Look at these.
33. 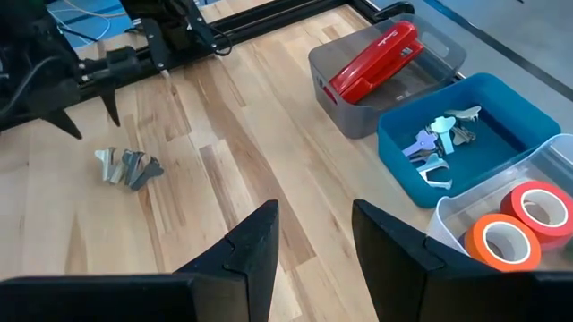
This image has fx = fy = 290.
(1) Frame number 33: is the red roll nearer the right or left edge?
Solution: right
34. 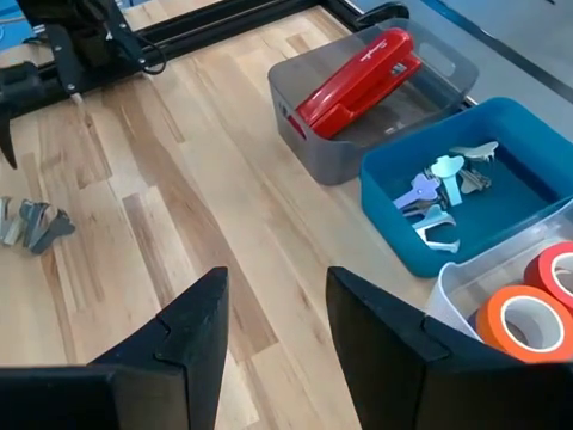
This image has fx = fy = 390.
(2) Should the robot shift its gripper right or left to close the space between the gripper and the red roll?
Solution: right
